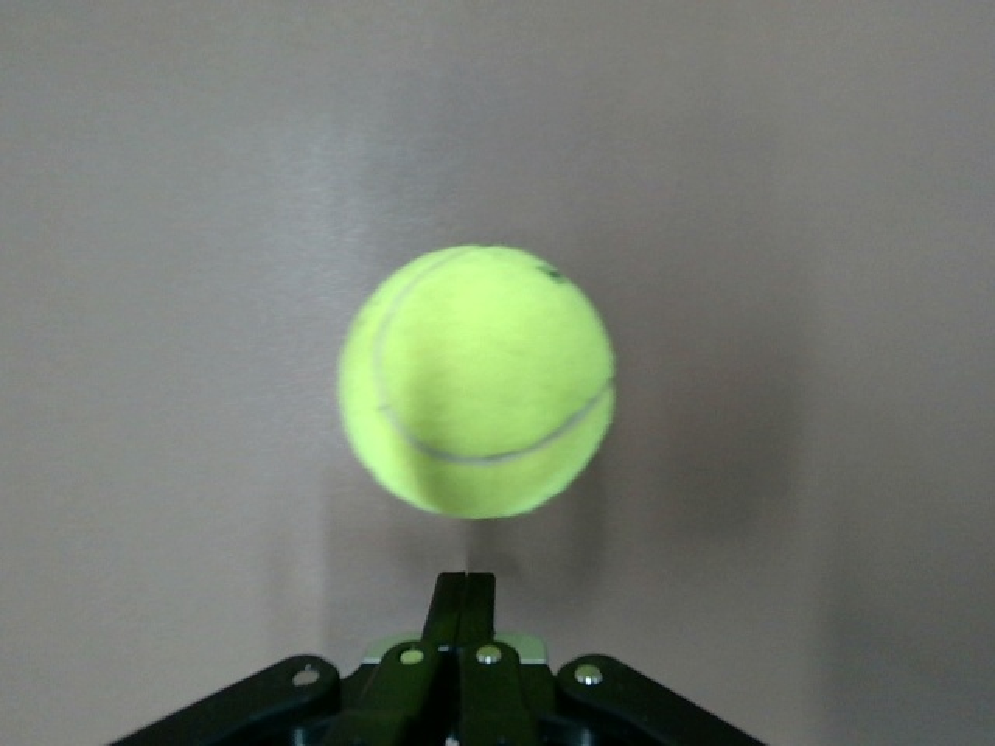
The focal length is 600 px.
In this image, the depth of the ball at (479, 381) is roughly 12.3 cm.
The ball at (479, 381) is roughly 6.3 cm across.
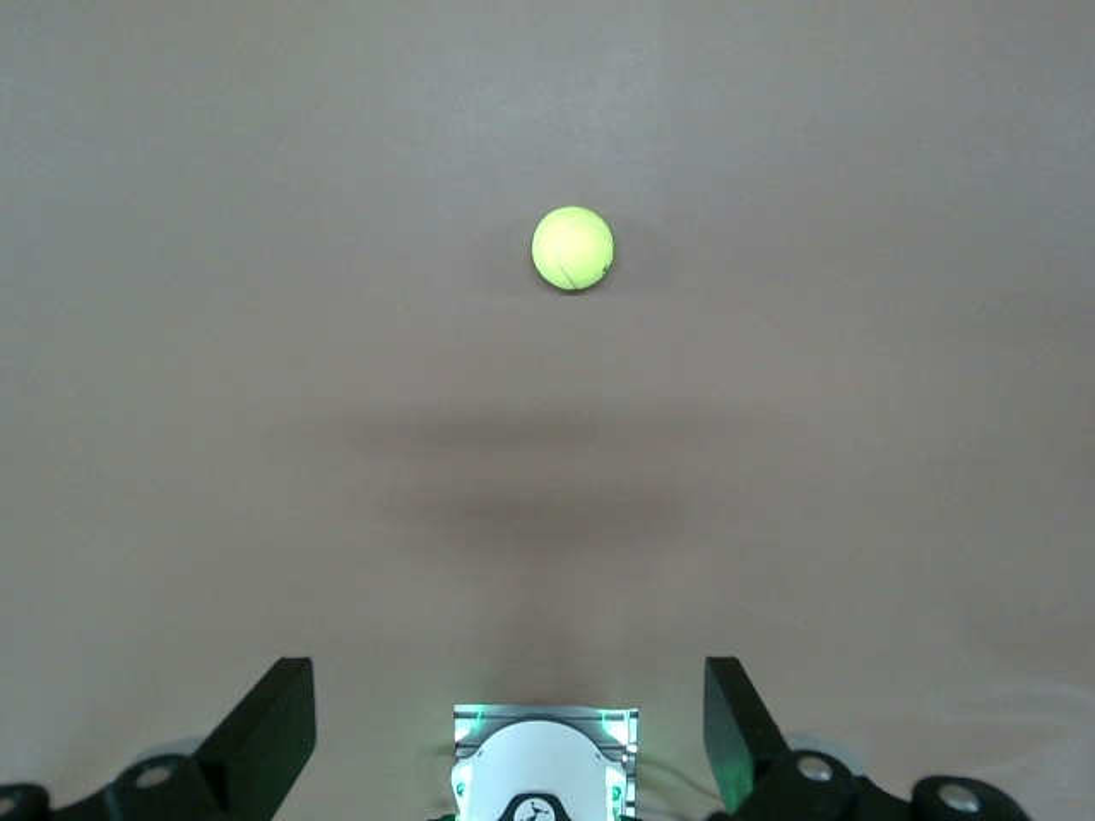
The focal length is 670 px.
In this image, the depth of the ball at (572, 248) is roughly 51.7 cm.
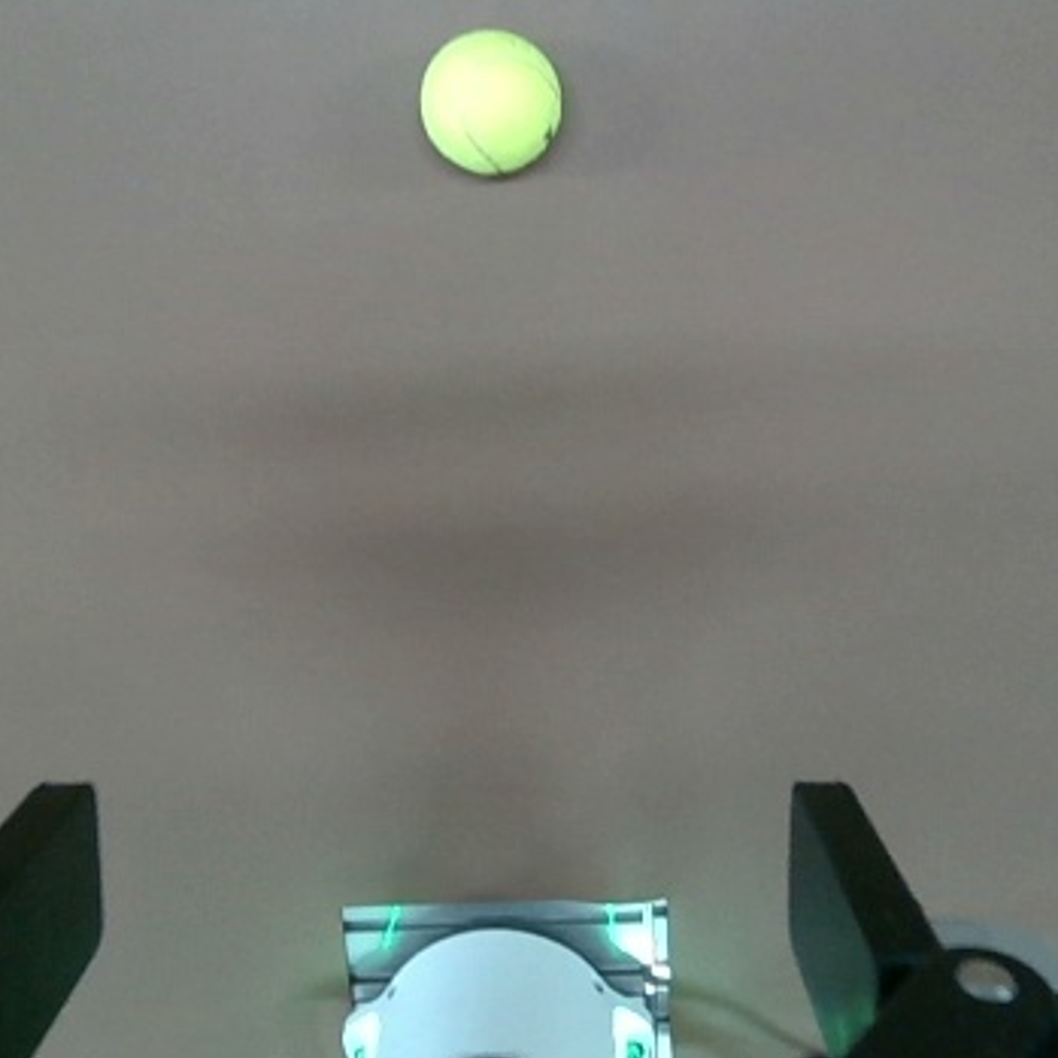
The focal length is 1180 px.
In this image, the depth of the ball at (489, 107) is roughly 53.1 cm.
